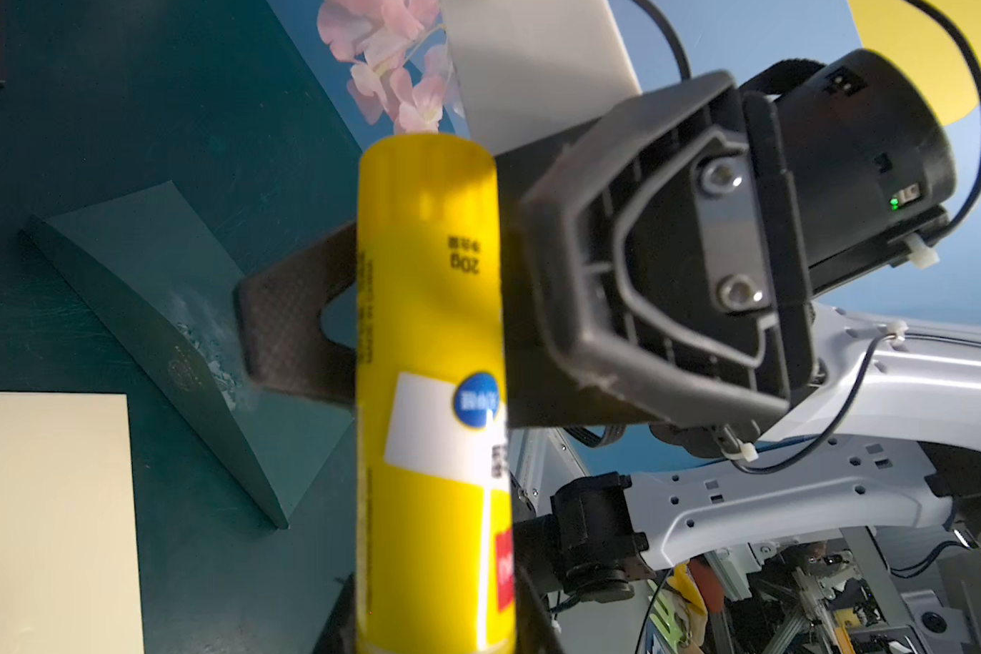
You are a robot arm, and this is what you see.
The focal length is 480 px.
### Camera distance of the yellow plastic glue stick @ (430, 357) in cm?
7.5 cm, roughly.

